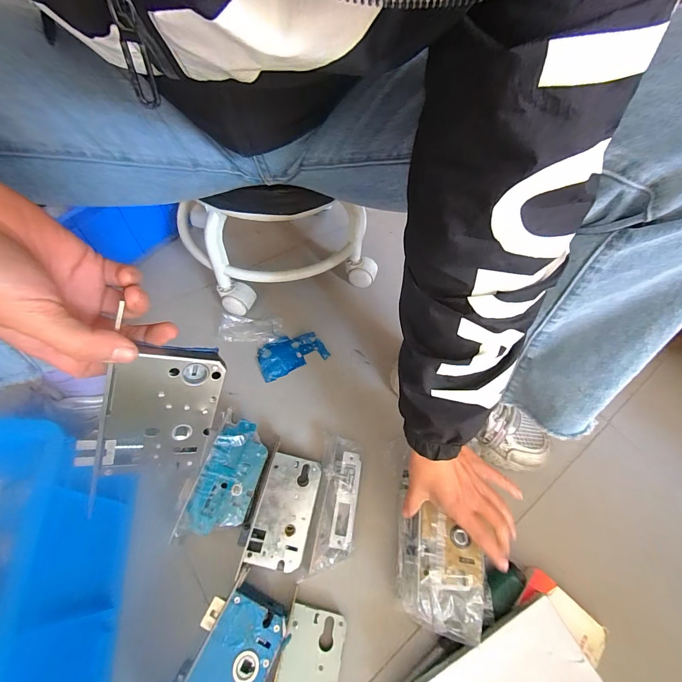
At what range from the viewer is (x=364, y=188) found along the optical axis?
13.86 inches

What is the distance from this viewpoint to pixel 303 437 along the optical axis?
0.49 meters

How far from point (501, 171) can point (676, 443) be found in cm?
62.4

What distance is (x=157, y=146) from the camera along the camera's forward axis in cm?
30.7

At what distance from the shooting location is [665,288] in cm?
22.9

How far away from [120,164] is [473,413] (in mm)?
377

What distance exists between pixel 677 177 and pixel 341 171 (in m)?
0.26

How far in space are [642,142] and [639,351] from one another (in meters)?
0.16

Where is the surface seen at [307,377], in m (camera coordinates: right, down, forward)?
(-0.054, 0.059, 0.544)

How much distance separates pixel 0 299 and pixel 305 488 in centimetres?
36.1

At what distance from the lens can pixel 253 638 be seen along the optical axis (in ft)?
1.06

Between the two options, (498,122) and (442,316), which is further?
(442,316)

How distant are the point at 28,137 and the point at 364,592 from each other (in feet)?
1.76

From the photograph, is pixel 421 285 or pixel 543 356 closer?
pixel 421 285

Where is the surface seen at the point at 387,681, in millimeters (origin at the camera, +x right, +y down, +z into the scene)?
(50, 365, 361)

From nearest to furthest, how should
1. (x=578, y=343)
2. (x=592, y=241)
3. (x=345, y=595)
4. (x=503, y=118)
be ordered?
(x=503, y=118) < (x=592, y=241) < (x=578, y=343) < (x=345, y=595)

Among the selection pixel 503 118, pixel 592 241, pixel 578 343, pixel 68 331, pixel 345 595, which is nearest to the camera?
pixel 503 118

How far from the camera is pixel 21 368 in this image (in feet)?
1.12

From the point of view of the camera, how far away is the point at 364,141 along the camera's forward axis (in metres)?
0.31

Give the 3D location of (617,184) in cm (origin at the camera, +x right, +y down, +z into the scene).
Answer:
(15.4, -8.7, 18.8)

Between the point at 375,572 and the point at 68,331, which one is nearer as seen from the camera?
the point at 68,331

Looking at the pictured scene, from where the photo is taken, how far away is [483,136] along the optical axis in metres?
0.16

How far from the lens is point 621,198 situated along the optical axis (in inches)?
7.54
